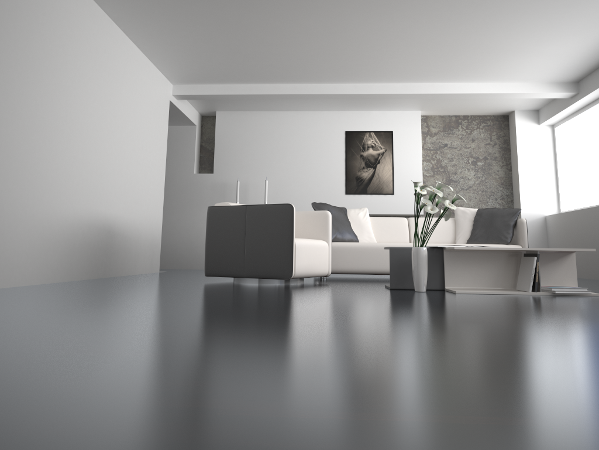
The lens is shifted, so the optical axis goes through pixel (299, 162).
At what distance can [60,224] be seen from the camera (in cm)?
414

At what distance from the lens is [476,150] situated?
8221 millimetres

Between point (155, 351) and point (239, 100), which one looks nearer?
point (155, 351)

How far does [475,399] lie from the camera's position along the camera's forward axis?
2.98ft

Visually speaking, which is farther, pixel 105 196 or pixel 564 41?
pixel 564 41

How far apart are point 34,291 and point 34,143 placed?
1147 millimetres

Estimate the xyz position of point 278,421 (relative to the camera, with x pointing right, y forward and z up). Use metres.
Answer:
(-0.03, 0.78, -0.39)

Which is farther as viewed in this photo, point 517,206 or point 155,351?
point 517,206

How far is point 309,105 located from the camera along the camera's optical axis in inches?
311

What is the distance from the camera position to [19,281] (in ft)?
11.8

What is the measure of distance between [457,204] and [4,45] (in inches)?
260

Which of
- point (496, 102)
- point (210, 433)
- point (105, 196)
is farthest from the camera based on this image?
point (496, 102)

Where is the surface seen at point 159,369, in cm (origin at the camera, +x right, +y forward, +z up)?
(-30, 111, -44)

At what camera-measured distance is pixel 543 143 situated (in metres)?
7.90

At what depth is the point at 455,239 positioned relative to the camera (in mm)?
5896

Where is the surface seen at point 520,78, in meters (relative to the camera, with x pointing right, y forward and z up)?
(2.82, 6.57, 1.08)

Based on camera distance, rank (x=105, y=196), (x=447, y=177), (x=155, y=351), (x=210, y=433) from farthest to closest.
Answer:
1. (x=447, y=177)
2. (x=105, y=196)
3. (x=155, y=351)
4. (x=210, y=433)

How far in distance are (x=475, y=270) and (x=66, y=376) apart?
332 cm

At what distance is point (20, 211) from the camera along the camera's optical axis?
3603mm

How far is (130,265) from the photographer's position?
559 cm

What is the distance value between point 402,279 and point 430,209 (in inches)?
25.2

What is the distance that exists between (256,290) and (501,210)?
3.40 m

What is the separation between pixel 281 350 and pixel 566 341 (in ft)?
2.91
